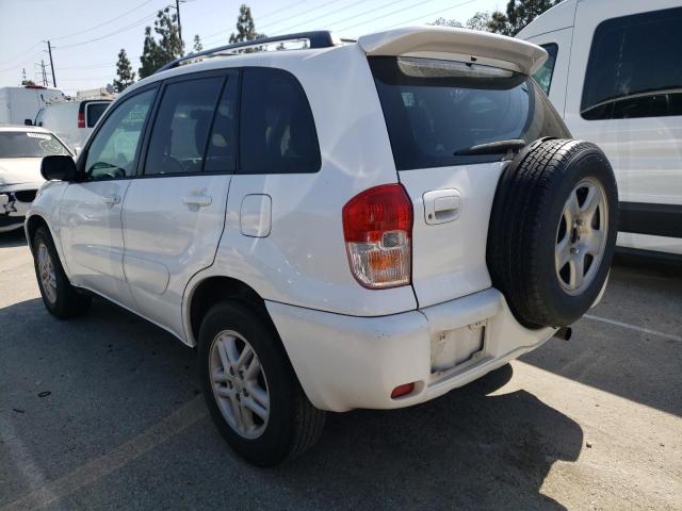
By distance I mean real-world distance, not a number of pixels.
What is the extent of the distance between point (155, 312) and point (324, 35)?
181 cm

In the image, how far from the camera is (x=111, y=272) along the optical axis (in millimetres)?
3484

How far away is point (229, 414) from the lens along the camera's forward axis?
8.61 ft

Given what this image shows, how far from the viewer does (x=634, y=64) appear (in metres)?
4.50

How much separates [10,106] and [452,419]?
22.5 meters

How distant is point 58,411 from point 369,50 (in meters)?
2.62

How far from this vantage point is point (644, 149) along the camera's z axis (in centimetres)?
443

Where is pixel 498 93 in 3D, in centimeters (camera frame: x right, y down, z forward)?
(74, -77, 256)

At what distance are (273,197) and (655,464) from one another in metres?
2.08

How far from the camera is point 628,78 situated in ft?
14.9

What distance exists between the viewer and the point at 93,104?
45.7ft

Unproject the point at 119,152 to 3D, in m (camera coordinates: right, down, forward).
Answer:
(-1.40, -0.65, 3.43)

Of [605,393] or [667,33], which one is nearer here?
[605,393]

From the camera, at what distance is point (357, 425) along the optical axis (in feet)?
9.25

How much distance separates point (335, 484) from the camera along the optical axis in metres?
2.37

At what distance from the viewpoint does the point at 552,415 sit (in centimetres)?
284

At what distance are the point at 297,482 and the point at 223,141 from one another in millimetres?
1602

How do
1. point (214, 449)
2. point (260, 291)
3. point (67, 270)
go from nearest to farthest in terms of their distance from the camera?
1. point (260, 291)
2. point (214, 449)
3. point (67, 270)

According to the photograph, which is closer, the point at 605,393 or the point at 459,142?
the point at 459,142

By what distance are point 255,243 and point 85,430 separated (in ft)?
5.09

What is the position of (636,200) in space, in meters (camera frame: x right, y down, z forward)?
(2.48, -0.46, 4.53)

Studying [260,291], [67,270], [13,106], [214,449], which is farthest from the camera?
[13,106]

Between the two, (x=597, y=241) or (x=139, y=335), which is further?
(x=139, y=335)
